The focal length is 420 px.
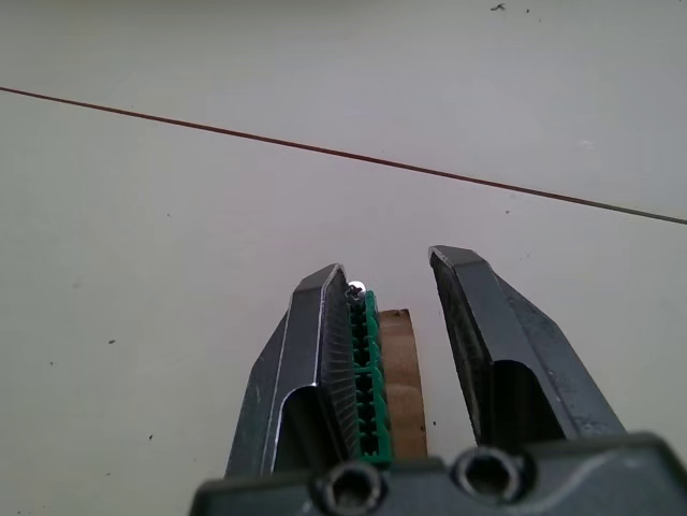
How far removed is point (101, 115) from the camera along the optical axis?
165mm

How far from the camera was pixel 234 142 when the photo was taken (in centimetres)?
15.5

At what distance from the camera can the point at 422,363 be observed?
0.111 meters

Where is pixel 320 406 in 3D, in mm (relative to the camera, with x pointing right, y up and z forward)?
(-3, -23, 64)

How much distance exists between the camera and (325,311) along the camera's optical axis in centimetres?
7.8

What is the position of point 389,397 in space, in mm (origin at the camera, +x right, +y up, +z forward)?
(11, -35, 103)

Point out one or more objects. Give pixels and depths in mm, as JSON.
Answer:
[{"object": "green terminal block", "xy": [367, 376], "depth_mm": 103}]

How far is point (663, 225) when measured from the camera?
0.128 metres

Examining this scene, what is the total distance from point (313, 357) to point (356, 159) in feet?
0.313

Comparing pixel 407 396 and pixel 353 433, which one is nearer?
pixel 353 433

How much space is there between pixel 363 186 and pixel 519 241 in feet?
0.171

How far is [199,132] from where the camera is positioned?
15.9 centimetres

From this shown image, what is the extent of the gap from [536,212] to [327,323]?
0.088 meters

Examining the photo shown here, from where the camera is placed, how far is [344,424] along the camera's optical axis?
7.0cm

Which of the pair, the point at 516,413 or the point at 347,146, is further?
the point at 347,146

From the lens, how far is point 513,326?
0.066 metres

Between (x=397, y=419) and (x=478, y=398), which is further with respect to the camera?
(x=397, y=419)

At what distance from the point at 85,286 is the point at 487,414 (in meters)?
0.120
